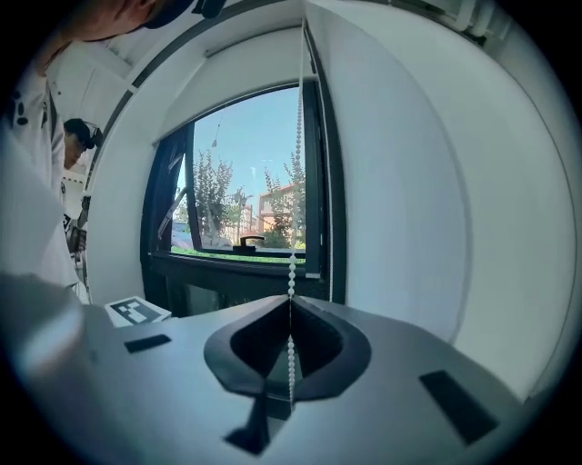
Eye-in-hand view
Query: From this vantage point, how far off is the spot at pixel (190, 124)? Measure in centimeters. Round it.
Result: 55
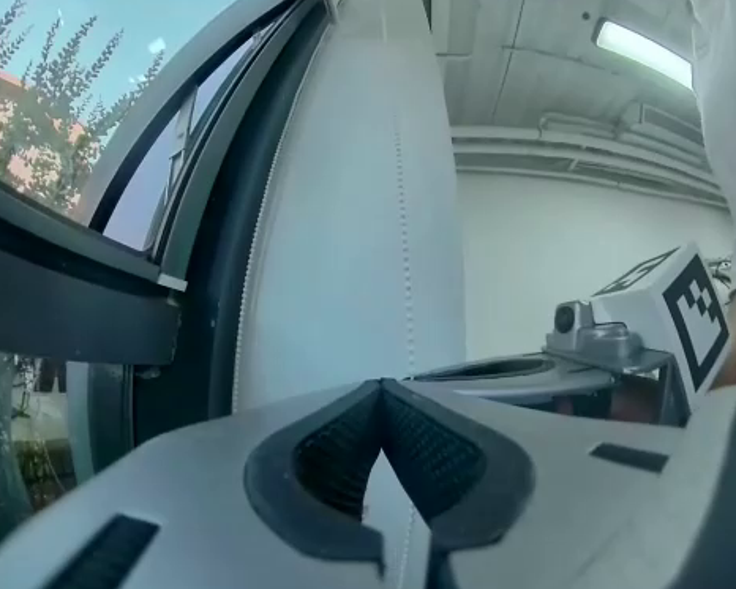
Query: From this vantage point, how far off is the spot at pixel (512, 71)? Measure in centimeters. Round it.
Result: 109
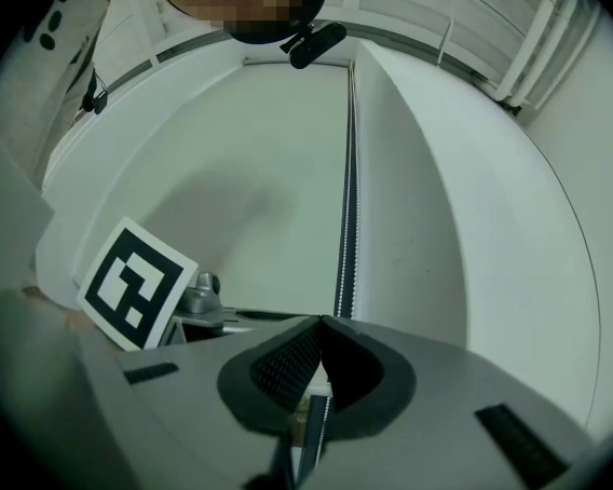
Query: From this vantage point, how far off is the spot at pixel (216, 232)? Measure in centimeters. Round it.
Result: 28
